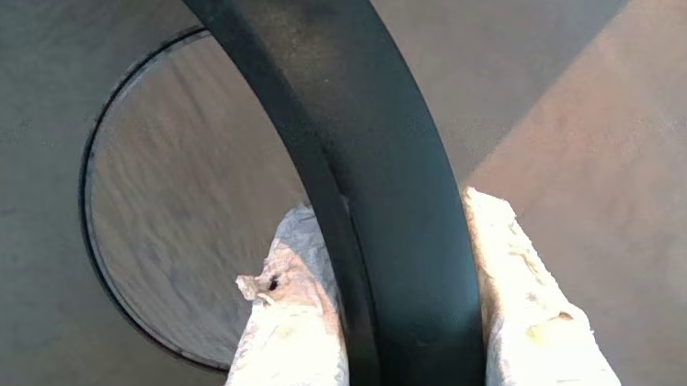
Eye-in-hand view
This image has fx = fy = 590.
Q: Now find how far pixel (608, 255) is from pixel (683, 368).
(A) 9.0 cm (B) 16.3 cm (C) 5.0 cm
A: (B)
Q: At what distance from the camera does pixel (596, 23) appear?
(A) 106.0 cm (B) 68.3 cm
A: (B)
Q: Depth reading at pixel (658, 11)?
(A) 44.7 cm (B) 28.7 cm (C) 18.5 cm (D) 69.5 cm
A: (D)
Q: What distance separates pixel (608, 255) from the camera?
(A) 68.3 cm (B) 124.9 cm
A: (A)
Q: How far into the scene is pixel (683, 368), counting from the camera?
(A) 137.4 cm (B) 67.4 cm
A: (B)
Q: Quick one: depth of pixel (677, 52)?
(A) 12.1 cm (B) 21.6 cm (C) 69.4 cm (D) 38.7 cm
A: (C)
Q: How far does pixel (677, 52) sit from pixel (585, 101)?
(A) 7.0 cm (B) 3.9 cm (C) 12.6 cm (D) 2.2 cm
A: (C)
Q: Roughly how far is pixel (658, 11) from pixel (682, 245) in the actual scene?
(A) 12.6 cm (B) 27.3 cm
A: (B)
